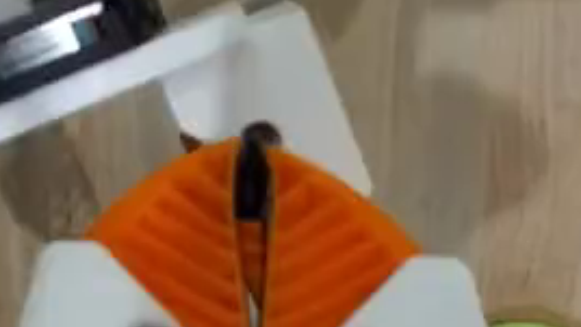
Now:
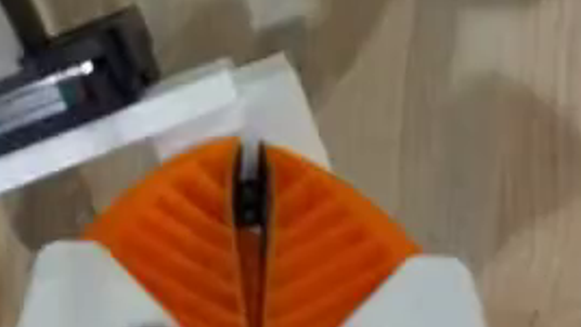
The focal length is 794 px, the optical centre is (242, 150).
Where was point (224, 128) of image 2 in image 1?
[232, 76]
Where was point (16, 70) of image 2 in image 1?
[27, 11]
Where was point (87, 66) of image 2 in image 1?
[98, 6]
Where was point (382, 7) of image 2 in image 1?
out of view
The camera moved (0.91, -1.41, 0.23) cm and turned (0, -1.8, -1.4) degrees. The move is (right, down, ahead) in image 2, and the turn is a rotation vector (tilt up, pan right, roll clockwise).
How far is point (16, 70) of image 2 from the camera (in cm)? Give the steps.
In image 1: (27, 11)
Lens distortion: small
Without the rotation = (27, 11) rotated by (0, 1.8, 1.4) degrees = (57, 7)
Disparity in y = 7 − 70 = -63 px
Pixels from centre = 7 − 150 = -143 px
Depth = (focal length × move down − pixels from centre × move ahead) / disparity = (794 × (-1.41) − (-143) × 0.23) / (-63) = (-1119.54 − (-32.89)) / (-63) = -1086.65 / (-63) = 17.2 cm
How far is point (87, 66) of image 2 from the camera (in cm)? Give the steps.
In image 1: (98, 6)
Lens distortion: small
Without the rotation = (98, 6) rotated by (0, 1.8, 1.4) degrees = (127, 4)
Disparity in y = 4 − 66 = -62 px
Pixels from centre = 4 − 150 = -146 px
Depth = (focal length × move down − pixels from centre × move ahead) / disparity = (794 × (-1.41) − (-146) × 0.23) / (-62) = (-1119.54 − (-33.58)) / (-62) = -1085.96 / (-62) = 17.5 cm
